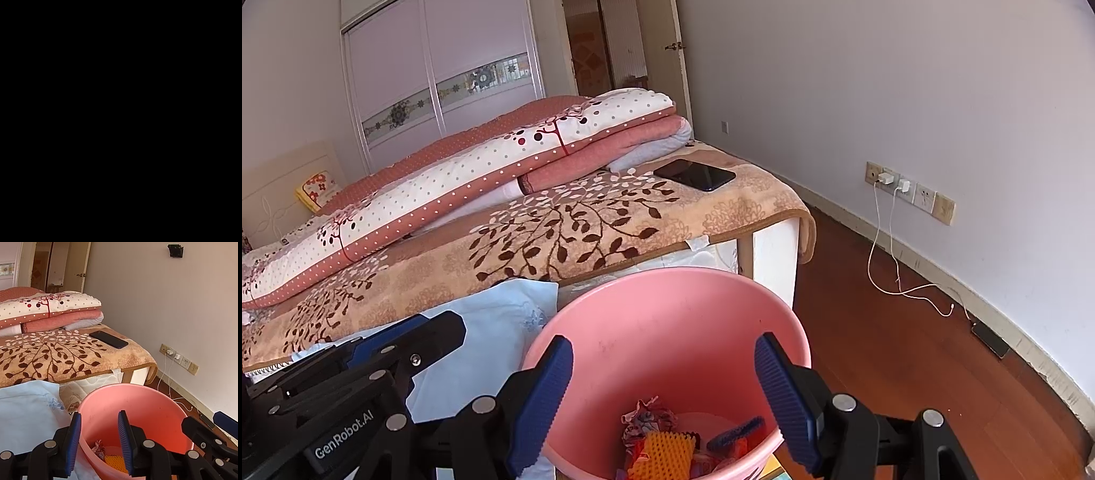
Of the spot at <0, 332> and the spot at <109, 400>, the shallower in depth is the spot at <109, 400>.
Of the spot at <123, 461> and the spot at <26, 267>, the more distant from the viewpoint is the spot at <26, 267>.
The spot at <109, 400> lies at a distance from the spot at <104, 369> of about 6.1 inches.
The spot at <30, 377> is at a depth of 13.4 inches.
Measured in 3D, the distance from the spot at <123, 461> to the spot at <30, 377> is 12.5 inches.
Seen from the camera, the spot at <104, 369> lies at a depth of 18.7 inches.
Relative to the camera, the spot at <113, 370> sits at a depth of 19.1 inches.
